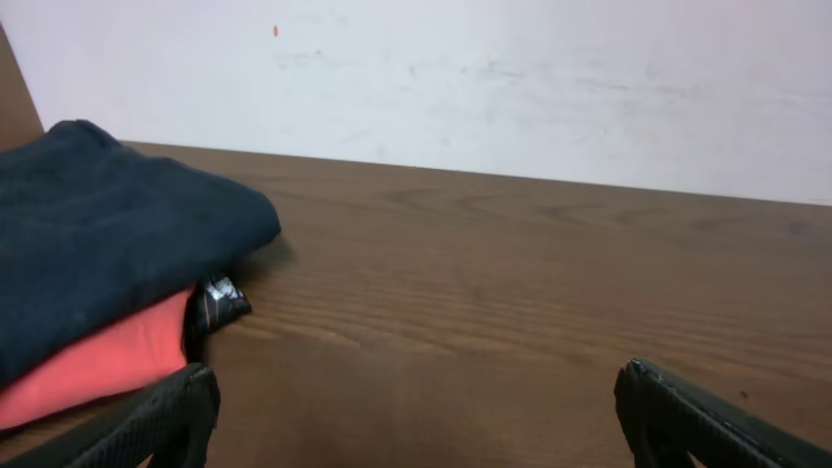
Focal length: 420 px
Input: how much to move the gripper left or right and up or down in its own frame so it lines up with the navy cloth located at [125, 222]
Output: Left: 20.1 centimeters, down: 4.7 centimeters
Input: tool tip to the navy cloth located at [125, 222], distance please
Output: Roughly 28.1 centimeters
